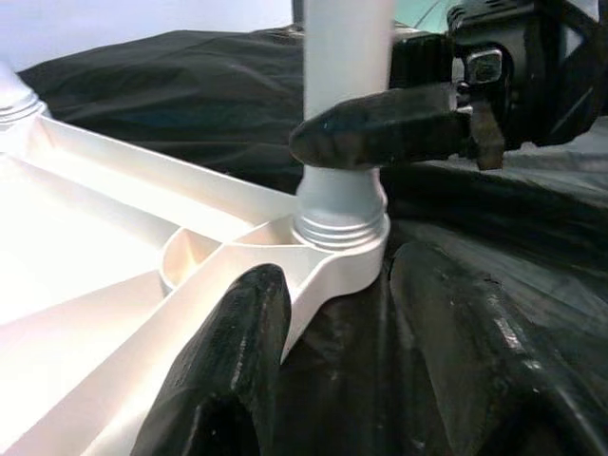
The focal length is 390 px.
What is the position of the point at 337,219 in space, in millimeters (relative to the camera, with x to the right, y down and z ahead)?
(14, -3, 175)

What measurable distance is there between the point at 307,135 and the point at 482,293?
100 mm

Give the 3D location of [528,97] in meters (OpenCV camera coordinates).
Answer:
(0.080, -0.047, 0.138)

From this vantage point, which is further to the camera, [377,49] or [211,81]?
[211,81]

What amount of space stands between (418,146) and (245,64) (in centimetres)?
34.4

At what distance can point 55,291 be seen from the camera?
192 millimetres

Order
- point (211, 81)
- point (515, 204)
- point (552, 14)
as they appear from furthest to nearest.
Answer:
point (211, 81), point (515, 204), point (552, 14)

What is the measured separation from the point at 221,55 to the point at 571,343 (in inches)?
16.86

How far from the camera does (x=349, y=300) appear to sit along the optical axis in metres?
0.198

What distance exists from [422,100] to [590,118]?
63mm

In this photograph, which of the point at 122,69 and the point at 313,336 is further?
the point at 122,69

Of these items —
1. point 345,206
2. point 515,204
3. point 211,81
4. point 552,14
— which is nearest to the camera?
point 552,14

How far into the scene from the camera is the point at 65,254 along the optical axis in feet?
0.699

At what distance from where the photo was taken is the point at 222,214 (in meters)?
0.224

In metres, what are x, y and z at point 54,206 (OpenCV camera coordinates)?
(-0.159, -0.013, 0.240)

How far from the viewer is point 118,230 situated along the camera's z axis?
22.0 centimetres

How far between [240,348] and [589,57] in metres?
0.145

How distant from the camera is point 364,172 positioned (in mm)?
164

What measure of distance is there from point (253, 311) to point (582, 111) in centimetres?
13.7

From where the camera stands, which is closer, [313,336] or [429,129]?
[429,129]

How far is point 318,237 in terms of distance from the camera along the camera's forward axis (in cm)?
18.1

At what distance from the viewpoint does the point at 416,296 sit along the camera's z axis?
0.088 m

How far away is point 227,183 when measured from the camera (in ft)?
0.705
